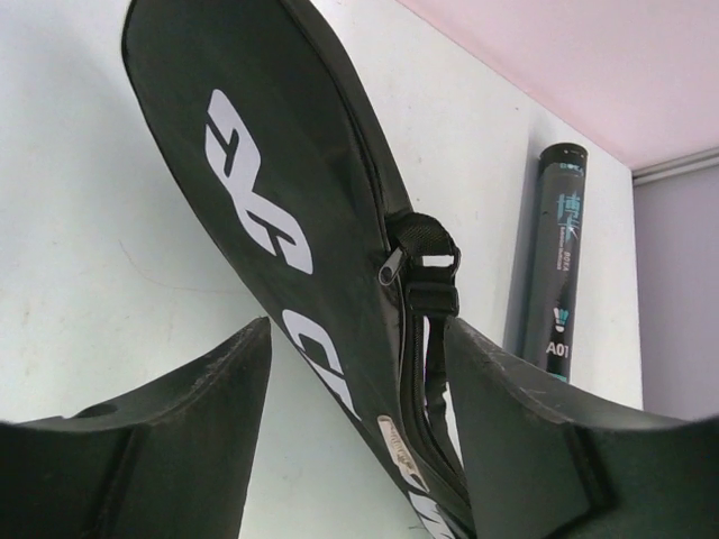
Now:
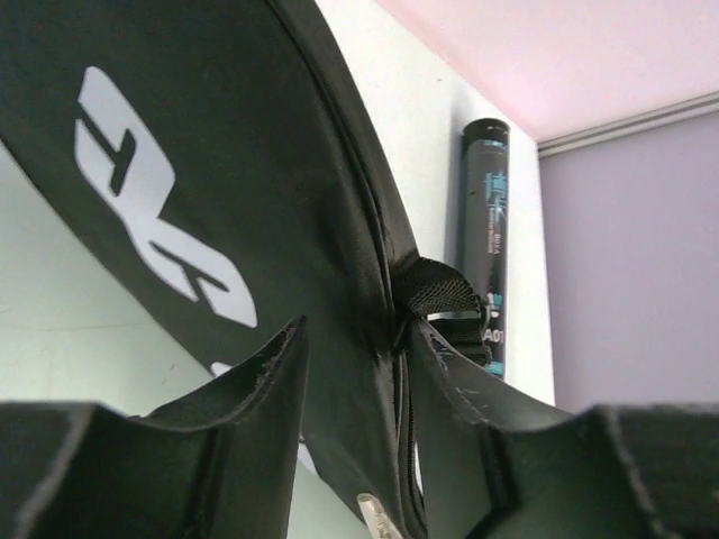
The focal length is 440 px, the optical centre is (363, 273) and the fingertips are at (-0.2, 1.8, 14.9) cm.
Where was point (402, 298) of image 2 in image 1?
[395, 235]
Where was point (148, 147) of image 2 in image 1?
[246, 140]
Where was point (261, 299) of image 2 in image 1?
[314, 248]
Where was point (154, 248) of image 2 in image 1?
[249, 215]
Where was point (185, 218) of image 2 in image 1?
[268, 189]
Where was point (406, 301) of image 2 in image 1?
[397, 237]
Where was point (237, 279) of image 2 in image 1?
[300, 233]
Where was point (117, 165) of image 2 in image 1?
[228, 155]
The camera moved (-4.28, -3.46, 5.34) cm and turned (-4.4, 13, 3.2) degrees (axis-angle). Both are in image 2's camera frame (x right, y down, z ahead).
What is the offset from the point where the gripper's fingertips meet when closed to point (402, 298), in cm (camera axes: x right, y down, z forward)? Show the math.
Same point in image 1: (395, 235)
Lens distortion: small
Without the rotation = (395, 235) rotated by (4.4, -13, -3.2) degrees = (291, 201)
Disparity in x = 291 - 402 = -111 px
Pixels from centre = 291 - 363 = -72 px
Depth = (focal length * move right - pixels from centre * move ahead) / disparity = (440 * (-4.28) - (-72) * 5.34) / (-111) = (-1883.2 - (-384.48)) / (-111) = -1498.72 / (-111) = 13.5 cm
Right of the camera = (x - centre x) * depth / focal length = (402 - 363) * 13.5 / 440 = 1.2 cm
Down from the camera = (y - centre y) * depth / focal length = (298 - 273) * 13.5 / 440 = 0.8 cm
Offset = (right, down, depth) - fingertips = (1.2, 0.8, 13.5) - (-0.2, 1.8, 14.9) = (1.4, -1.0, -1.4) cm
Between the fingers? maybe
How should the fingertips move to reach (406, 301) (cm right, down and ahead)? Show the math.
Same point in image 1: (397, 237)
Lens distortion: small
Without the rotation = (397, 237) rotated by (4.4, -13, -3.2) degrees = (293, 203)
Disparity in x = 293 - 406 = -113 px
Pixels from centre = 293 - 363 = -70 px
Depth = (focal length * move right - pixels from centre * move ahead) / disparity = (440 * (-4.28) - (-70) * 5.34) / (-113) = (-1883.2 - (-373.8)) / (-113) = -1509.4 / (-113) = 13.4 cm
Right of the camera = (x - centre x) * depth / focal length = (406 - 363) * 13.4 / 440 = 1.3 cm
Down from the camera = (y - centre y) * depth / focal length = (301 - 273) * 13.4 / 440 = 0.9 cm
Offset = (right, down, depth) - fingertips = (1.3, 0.9, 13.4) - (-0.2, 1.8, 14.9) = (1.5, -0.9, -1.5) cm
Between the fingers? maybe
